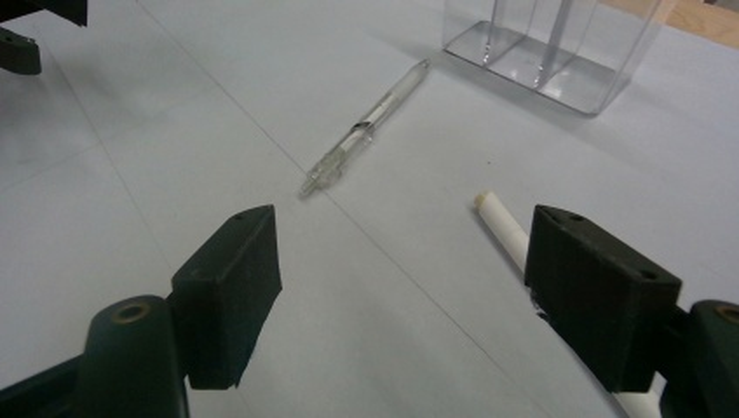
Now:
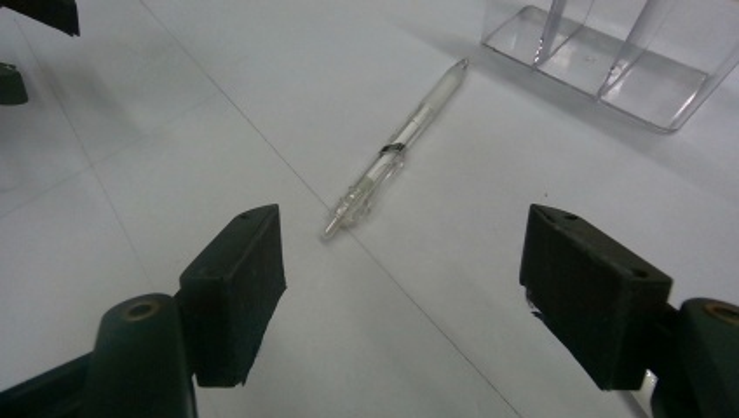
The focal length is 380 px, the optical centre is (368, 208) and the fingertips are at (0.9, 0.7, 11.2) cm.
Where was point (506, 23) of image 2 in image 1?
[463, 34]
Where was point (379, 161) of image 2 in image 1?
[350, 135]
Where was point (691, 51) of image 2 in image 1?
[609, 55]
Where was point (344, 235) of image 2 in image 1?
[319, 194]
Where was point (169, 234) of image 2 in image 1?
[170, 196]
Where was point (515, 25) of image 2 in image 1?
[471, 35]
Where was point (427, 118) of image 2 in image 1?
[393, 104]
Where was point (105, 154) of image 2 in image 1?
[113, 132]
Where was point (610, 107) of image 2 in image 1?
[545, 97]
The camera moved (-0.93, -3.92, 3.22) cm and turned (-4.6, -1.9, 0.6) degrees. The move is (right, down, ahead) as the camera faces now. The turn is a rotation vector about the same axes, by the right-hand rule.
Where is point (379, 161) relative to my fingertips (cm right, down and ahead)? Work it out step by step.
In image 1: (350, 135)
Lens distortion: small
Corrected for the turn = (350, 135) rotated by (4.6, 1.9, -0.6) degrees = (361, 103)
Disparity in y = 103 − 161 = -58 px
Pixels from centre = 103 − 208 = -105 px
Depth = (focal length × move down − pixels from centre × move ahead) / disparity = (380 × (-3.92) − (-105) × 3.22) / (-58) = (-1489.6 − (-338.1)) / (-58) = -1151.5 / (-58) = 19.9 cm
Right of the camera = (x − centre x) × depth / focal length = (379 − 368) × 19.9 / 380 = 0.6 cm
Down from the camera = (y − centre y) × depth / focal length = (161 − 208) × 19.9 / 380 = -2.5 cm
From the fingertips = (right, down, depth) − fingertips = (0.6, -2.5, 19.9) − (0.9, 0.7, 11.2) = (-0.3, -3.2, 8.7) cm
Would the fingertips close on that exact spot? no
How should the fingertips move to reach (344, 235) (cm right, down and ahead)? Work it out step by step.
In image 1: (319, 194)
Lens distortion: small
Corrected for the turn = (319, 194) rotated by (4.6, 1.9, -0.6) degrees = (331, 164)
Disparity in y = 164 − 235 = -71 px
Pixels from centre = 164 − 208 = -44 px
Depth = (focal length × move down − pixels from centre × move ahead) / disparity = (380 × (-3.92) − (-44) × 3.22) / (-71) = (-1489.6 − (-141.68)) / (-71) = -1347.92 / (-71) = 19.0 cm
Right of the camera = (x − centre x) × depth / focal length = (344 − 368) × 19.0 / 380 = -1.2 cm
Down from the camera = (y − centre y) × depth / focal length = (235 − 208) × 19.0 / 380 = 1.4 cm
From the fingertips = (right, down, depth) − fingertips = (-1.2, 1.4, 19.0) − (0.9, 0.7, 11.2) = (-2.1, 0.7, 7.8) cm
Would the fingertips close on that exact spot? no
